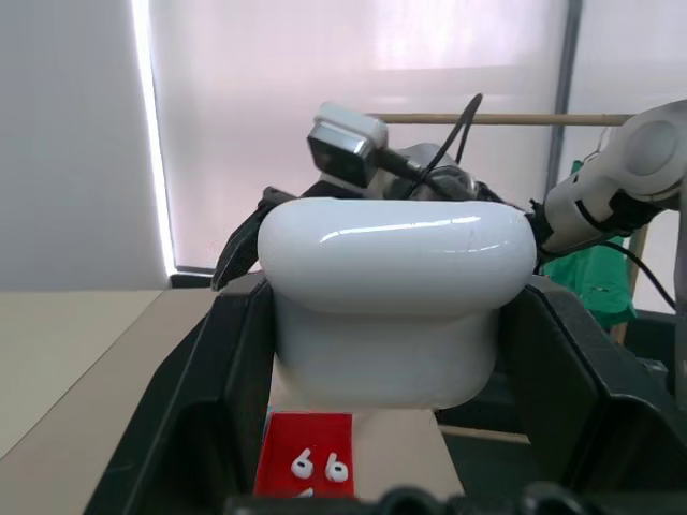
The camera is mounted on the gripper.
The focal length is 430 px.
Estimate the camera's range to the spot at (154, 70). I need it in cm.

roughly 108.7cm

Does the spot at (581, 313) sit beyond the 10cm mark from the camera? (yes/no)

no

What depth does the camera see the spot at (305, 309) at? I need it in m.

roughly 0.086m

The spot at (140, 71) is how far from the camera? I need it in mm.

roughly 1073mm

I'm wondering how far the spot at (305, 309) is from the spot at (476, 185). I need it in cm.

roughly 27.6cm

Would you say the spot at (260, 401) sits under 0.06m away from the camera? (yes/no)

no

